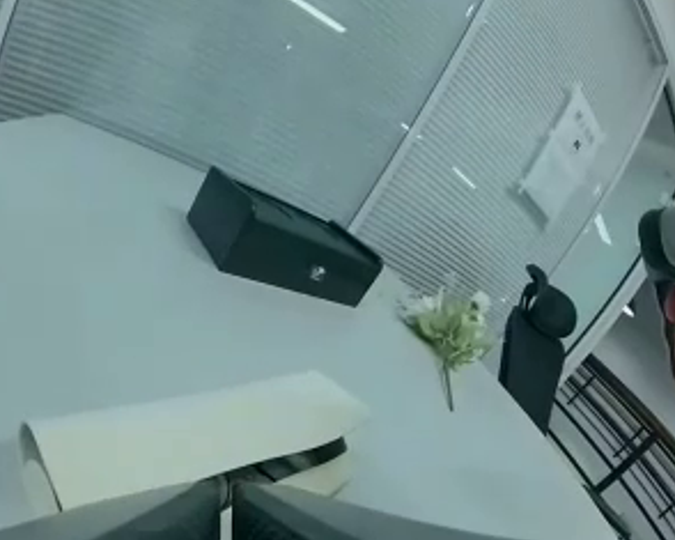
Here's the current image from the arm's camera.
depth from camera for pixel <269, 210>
The distance from the camera to pixel <269, 210> is 47.3 centimetres.
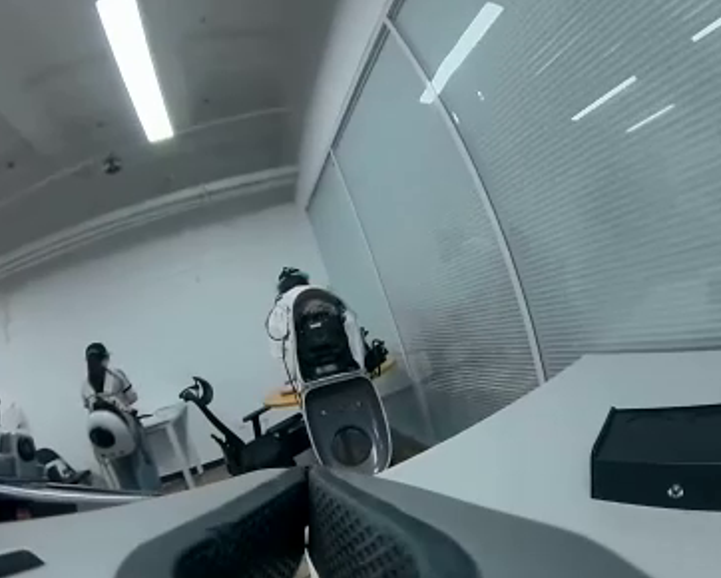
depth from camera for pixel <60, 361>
The distance from the camera to pixel <60, 361> is 225.6 centimetres.
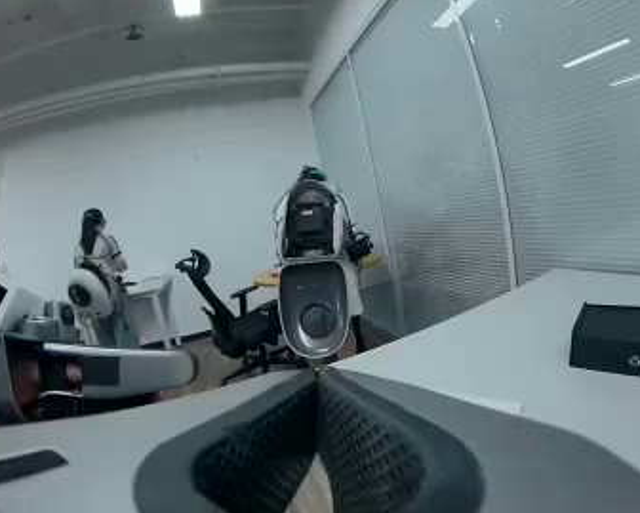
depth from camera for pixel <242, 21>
The distance from the camera to pixel <242, 21> is 259.0 centimetres.
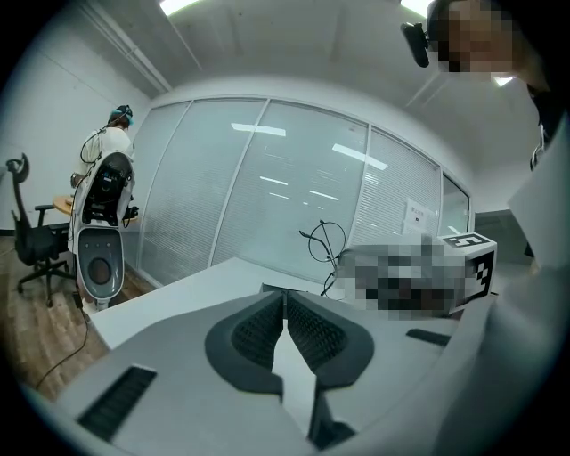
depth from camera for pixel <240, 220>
The distance from the camera to pixel <240, 220> is 114.6 centimetres.
